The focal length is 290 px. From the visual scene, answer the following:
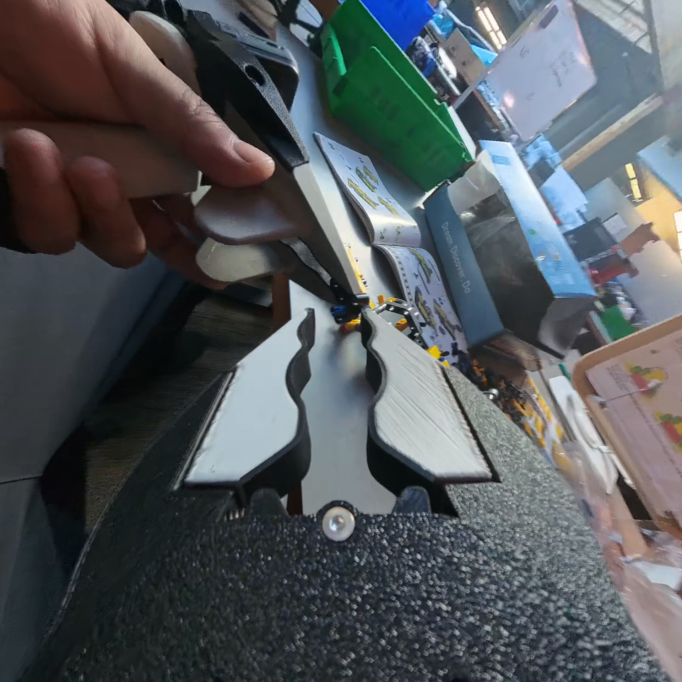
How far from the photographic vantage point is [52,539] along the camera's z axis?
0.599ft

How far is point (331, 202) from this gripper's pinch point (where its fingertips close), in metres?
0.250

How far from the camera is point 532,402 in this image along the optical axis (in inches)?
19.39

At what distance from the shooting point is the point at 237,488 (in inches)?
2.43

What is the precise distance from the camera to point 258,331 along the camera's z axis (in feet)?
3.333

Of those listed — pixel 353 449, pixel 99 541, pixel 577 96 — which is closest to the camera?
pixel 99 541

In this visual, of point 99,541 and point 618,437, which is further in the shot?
point 618,437

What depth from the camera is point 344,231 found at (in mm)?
342

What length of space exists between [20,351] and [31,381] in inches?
0.83

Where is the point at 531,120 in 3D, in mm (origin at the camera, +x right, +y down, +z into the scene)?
(1817, -2102, 2729)

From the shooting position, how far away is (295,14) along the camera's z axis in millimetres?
2038

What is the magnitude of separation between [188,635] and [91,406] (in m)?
0.272

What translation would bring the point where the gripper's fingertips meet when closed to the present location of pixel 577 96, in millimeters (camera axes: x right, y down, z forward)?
(2132, -2185, 2423)

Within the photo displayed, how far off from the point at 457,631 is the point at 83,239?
17.1 cm

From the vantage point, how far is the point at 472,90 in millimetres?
2466

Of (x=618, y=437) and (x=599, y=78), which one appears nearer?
(x=618, y=437)

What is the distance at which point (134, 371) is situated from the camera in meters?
0.691

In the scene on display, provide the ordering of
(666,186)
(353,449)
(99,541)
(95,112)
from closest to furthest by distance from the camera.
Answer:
1. (99,541)
2. (95,112)
3. (353,449)
4. (666,186)

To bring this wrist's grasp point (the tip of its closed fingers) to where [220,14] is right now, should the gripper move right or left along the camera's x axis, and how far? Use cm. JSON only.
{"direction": "left", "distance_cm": 26.9}

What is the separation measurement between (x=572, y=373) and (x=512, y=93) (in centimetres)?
318.6

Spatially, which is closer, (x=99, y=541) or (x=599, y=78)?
(x=99, y=541)

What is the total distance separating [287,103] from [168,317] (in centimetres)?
25.0

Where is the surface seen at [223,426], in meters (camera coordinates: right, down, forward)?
(-0.031, 0.022, 0.075)

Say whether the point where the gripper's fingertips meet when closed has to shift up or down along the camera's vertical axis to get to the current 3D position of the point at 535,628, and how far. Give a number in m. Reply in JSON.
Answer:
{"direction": "down", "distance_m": 0.055}

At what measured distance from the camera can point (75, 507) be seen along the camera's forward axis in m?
0.208

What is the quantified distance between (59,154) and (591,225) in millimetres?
3250

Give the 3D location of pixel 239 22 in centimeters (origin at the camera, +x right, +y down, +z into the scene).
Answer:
(-23.3, -73.5, 66.0)
